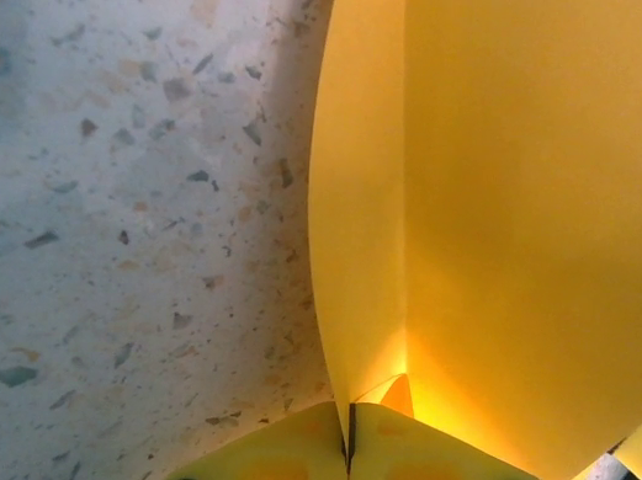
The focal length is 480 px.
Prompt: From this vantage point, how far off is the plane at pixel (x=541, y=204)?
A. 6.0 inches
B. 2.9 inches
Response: B.

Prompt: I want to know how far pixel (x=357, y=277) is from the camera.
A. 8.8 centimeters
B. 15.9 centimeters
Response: A.

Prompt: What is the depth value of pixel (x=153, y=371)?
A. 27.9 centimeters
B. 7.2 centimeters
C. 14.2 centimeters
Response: B.

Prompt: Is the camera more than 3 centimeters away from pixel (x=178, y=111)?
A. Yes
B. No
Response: A.

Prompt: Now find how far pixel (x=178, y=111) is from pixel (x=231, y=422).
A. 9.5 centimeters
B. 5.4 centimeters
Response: B.

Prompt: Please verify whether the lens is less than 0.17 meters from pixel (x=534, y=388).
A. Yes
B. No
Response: A.

